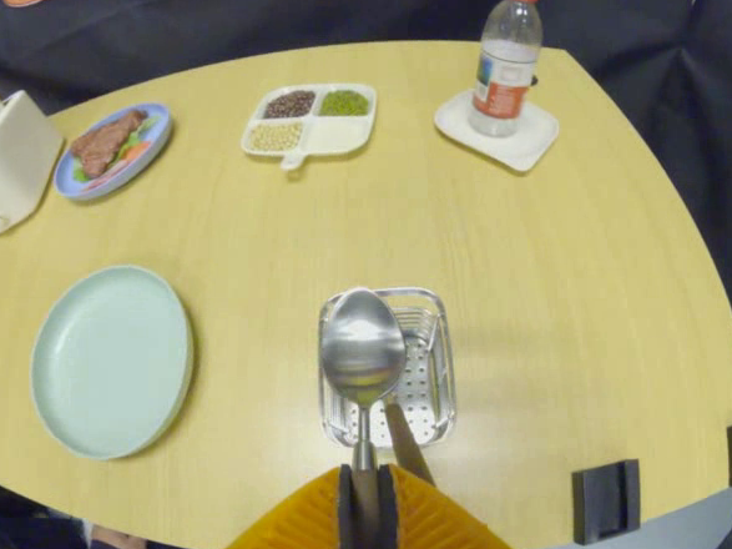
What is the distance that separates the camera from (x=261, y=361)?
33.0cm

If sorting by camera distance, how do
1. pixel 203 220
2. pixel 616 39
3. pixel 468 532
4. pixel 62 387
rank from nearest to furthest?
pixel 468 532, pixel 62 387, pixel 203 220, pixel 616 39

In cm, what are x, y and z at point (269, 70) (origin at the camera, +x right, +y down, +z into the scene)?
(-16.7, -40.4, 59.4)

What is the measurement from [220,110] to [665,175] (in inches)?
25.58

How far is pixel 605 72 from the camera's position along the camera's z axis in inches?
27.34

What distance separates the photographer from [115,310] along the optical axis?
1.176ft

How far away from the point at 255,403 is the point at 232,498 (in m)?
0.097

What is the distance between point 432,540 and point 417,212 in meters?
0.358

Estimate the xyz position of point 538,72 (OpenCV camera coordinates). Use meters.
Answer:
(0.274, -0.382, 0.532)

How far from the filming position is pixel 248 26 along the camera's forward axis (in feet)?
2.153

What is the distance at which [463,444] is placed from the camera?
276 mm

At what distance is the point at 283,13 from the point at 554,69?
536mm

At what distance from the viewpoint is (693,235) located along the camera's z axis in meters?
0.365

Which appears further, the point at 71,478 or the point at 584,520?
the point at 71,478

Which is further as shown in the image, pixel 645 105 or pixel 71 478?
pixel 645 105

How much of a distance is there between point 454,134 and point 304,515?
46.0cm

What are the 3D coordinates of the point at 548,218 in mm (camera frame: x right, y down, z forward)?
(189, -69, 388)

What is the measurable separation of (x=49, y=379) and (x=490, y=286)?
46.0cm

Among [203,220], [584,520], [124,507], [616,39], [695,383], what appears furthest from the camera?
[616,39]

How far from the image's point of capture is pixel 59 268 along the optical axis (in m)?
0.406

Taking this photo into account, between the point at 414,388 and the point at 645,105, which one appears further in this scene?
the point at 645,105

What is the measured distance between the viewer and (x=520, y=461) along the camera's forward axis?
263mm

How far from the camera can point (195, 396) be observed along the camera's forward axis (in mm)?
315
